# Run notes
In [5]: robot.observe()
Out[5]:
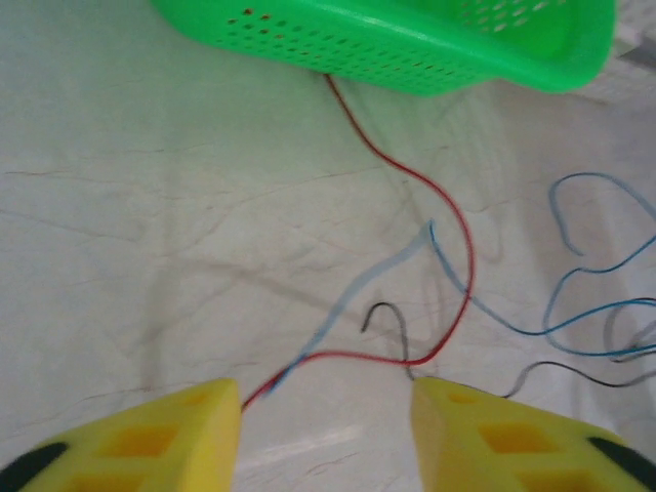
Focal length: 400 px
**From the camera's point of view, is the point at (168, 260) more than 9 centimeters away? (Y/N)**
Y.

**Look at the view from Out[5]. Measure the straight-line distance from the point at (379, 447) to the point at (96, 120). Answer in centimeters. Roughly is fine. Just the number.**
23

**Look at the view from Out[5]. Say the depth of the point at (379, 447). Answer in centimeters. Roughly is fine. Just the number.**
23

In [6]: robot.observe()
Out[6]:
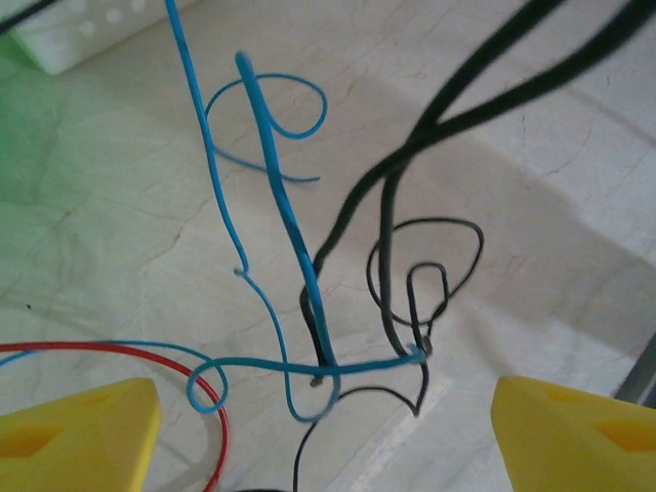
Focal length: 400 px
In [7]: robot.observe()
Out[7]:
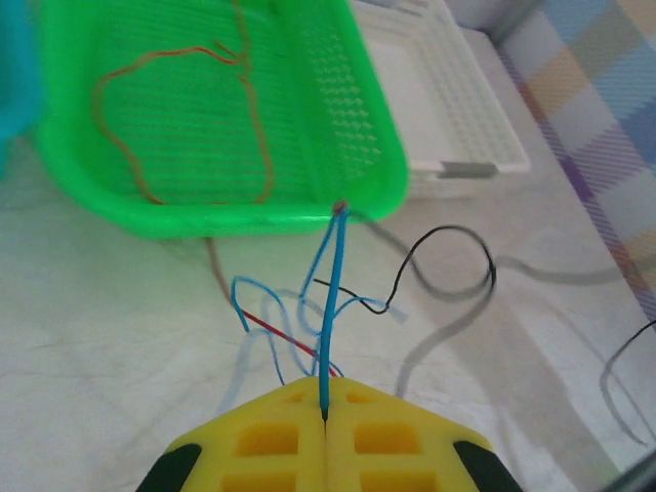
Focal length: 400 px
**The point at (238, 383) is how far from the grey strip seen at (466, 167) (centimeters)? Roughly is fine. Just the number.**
29

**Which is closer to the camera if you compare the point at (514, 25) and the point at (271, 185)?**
point at (271, 185)

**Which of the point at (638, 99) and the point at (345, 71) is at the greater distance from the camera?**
point at (638, 99)

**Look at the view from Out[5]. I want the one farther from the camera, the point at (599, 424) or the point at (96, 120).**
point at (599, 424)

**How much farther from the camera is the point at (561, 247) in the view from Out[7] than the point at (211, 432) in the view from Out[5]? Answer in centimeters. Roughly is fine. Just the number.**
49

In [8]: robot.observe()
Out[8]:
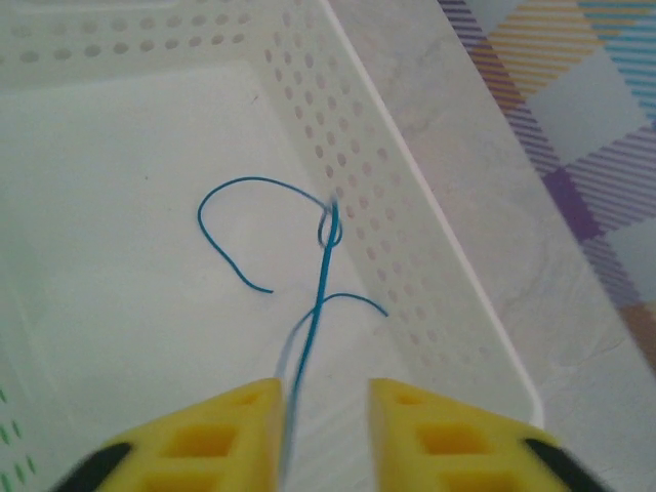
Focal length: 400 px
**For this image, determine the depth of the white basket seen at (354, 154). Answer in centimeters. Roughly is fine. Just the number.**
24

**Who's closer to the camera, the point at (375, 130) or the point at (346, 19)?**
point at (375, 130)

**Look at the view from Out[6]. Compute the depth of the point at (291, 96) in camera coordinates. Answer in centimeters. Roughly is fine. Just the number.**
24

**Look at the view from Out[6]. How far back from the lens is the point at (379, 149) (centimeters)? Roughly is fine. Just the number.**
25

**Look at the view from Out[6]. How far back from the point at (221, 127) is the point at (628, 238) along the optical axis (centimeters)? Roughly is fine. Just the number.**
4

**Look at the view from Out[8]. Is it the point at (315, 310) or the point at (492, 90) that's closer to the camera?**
point at (315, 310)

